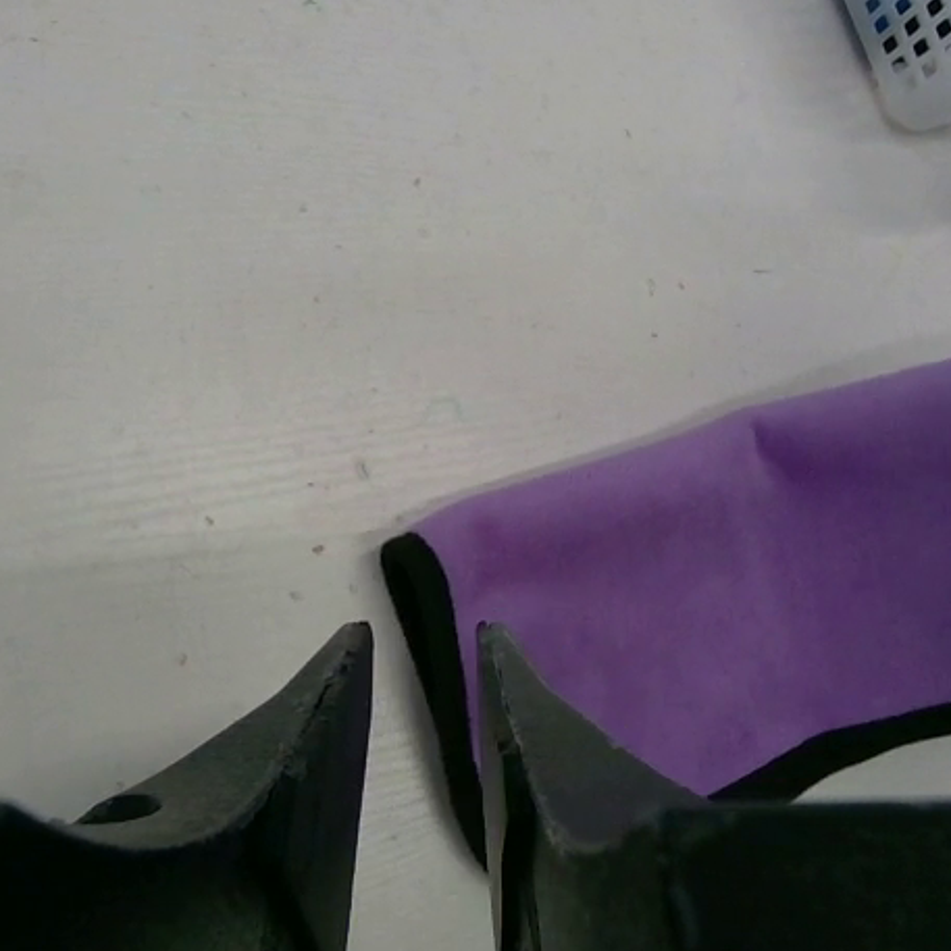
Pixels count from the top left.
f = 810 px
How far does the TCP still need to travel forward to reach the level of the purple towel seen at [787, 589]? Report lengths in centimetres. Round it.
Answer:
10 centimetres.
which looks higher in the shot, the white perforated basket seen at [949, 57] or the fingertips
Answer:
The white perforated basket seen at [949, 57].
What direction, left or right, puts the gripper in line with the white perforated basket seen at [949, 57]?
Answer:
Right.
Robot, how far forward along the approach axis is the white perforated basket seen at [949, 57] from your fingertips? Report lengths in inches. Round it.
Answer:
12 inches.
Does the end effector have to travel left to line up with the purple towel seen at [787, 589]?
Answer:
No.
